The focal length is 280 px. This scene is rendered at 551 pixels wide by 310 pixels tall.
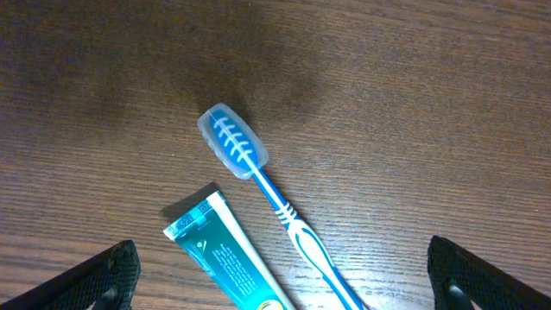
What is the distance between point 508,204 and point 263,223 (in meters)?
0.151

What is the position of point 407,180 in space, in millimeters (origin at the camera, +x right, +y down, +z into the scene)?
(76, 14, 163)

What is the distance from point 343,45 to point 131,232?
0.152 m

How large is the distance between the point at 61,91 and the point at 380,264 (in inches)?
7.78

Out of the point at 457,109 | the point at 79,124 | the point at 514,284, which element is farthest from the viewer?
the point at 457,109

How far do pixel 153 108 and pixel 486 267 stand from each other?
0.146 metres

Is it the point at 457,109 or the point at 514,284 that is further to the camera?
the point at 457,109

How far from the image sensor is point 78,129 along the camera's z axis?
0.459 feet

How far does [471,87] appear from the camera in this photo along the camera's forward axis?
15.9 centimetres

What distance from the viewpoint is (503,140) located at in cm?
16.6

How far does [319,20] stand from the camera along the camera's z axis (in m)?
0.146

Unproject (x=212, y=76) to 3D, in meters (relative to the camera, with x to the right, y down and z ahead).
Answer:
(-0.033, -0.040, 0.143)

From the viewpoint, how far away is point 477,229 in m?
0.172

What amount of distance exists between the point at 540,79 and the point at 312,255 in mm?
166

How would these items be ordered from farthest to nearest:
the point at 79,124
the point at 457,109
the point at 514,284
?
the point at 457,109
the point at 79,124
the point at 514,284

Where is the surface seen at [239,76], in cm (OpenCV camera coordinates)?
(-1.9, -4.1, 14.5)

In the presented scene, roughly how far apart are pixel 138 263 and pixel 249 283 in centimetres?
7.2

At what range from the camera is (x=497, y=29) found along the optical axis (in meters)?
0.156

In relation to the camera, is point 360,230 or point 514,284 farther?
point 360,230

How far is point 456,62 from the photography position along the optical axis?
156mm

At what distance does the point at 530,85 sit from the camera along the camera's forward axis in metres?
0.163

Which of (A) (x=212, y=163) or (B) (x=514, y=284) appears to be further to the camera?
(A) (x=212, y=163)

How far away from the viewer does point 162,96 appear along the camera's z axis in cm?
14.2
